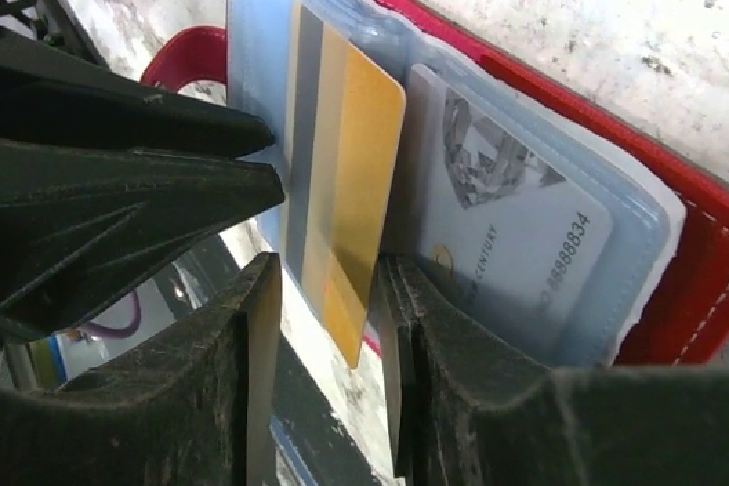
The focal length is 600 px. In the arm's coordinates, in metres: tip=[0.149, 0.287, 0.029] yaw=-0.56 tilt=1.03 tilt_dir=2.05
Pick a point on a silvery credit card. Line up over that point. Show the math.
Silvery credit card: pixel (503, 227)
Going straight down, the gripper lands at: (348, 256)
Error right in the image ≈ 0.043 m
Error up in the image ≈ 0.026 m
Image right, in the arm's axes = (cos(yaw), sin(yaw)) = (cos(-0.56), sin(-0.56)) = (0.847, -0.531)
Image up, in the arm's axes = (-sin(yaw), cos(yaw)) = (0.531, 0.847)
Move = error right · image right + error up · image up = 0.043 · (0.847, -0.531) + 0.026 · (0.531, 0.847) = (0.050, -0.001) m
Goal = tip + move = (0.149, 0.287) + (0.050, -0.001) = (0.199, 0.286) m
Length of the move = √(0.050² + (-0.001)²) = 0.050 m
Lined up before the move (within 0.02 m)? 0.050 ≥ 0.02, so no
